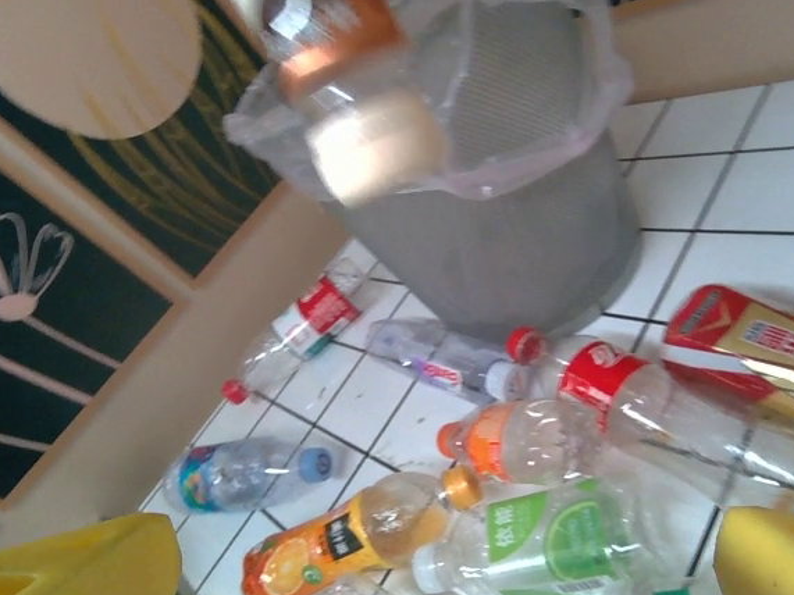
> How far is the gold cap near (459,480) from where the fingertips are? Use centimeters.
The fingertips are 30.7cm from the gold cap near (459,480).
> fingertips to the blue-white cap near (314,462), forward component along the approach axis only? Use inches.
Looks like 12.9in.
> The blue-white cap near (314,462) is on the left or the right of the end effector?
From what I can see, left.
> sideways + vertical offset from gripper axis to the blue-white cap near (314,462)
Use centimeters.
The sideways and vertical offset from the gripper's axis to the blue-white cap near (314,462) is 11.1cm to the left and 25.3cm down.
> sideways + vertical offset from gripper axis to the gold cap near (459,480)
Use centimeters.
To line the gripper up with the gold cap near (459,480) in its own frame, it should move 1.6cm to the right and 19.4cm down.
